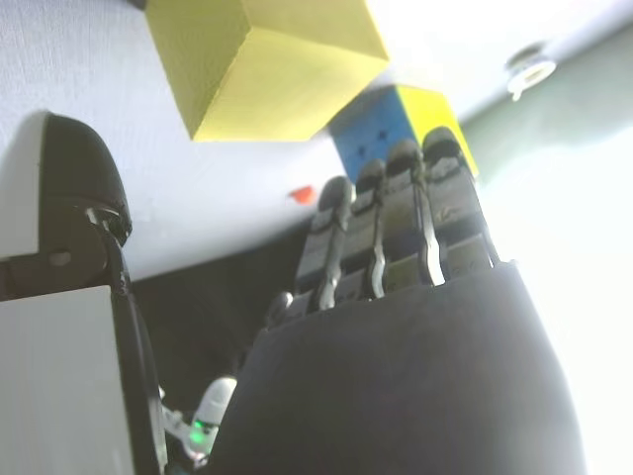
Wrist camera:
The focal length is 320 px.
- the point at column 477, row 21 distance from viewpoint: 23.1 centimetres
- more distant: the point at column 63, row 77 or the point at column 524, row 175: the point at column 524, row 175
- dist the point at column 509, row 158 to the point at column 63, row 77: 49.7 centimetres
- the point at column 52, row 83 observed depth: 14.1 centimetres
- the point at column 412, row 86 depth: 29.1 centimetres
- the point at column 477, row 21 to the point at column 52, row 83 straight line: 26.0 centimetres
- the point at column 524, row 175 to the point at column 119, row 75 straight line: 48.8 centimetres
